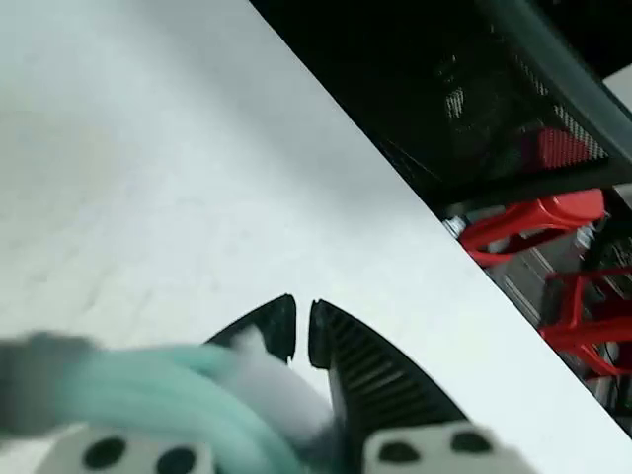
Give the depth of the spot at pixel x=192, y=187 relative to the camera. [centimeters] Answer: About 37.9 centimeters.
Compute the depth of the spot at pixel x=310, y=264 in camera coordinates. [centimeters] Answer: About 41.9 centimeters.
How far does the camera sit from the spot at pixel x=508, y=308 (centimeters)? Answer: About 55.0 centimeters.
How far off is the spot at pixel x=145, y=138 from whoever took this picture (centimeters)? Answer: About 36.8 centimeters.
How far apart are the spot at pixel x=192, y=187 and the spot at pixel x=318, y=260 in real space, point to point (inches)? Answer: About 5.2 inches.
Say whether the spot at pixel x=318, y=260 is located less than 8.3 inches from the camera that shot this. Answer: No.
